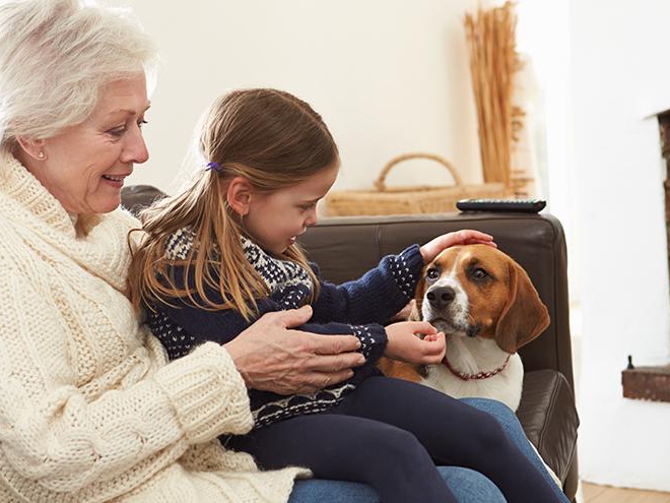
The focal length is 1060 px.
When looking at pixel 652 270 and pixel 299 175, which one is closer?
pixel 299 175

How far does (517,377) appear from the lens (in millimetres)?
1967

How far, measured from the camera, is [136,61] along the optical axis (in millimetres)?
1457

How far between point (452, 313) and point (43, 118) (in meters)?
0.82

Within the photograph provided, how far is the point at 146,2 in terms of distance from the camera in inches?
116

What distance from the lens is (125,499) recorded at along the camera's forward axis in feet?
4.35

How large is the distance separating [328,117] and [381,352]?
241 cm

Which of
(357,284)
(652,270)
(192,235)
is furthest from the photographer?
(652,270)

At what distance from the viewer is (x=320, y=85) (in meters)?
3.84

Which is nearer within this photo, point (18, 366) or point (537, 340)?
point (18, 366)

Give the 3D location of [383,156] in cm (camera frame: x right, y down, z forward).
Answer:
(19, -38, 428)

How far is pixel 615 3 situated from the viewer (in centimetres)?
297

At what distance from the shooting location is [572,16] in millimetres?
3039

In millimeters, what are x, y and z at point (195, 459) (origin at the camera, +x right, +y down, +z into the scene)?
(-191, 284, 1451)

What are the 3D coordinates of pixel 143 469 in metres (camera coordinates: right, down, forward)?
(-0.24, 0.27, 1.32)

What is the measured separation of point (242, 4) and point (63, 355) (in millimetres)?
2253

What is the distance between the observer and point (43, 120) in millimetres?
1381

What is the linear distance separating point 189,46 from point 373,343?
1.84 metres

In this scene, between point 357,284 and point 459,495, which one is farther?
point 357,284

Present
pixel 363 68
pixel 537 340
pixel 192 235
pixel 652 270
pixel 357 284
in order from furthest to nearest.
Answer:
1. pixel 363 68
2. pixel 652 270
3. pixel 537 340
4. pixel 357 284
5. pixel 192 235

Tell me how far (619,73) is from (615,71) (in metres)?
0.01

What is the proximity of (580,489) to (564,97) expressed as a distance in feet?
9.79

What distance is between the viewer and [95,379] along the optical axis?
1391 mm
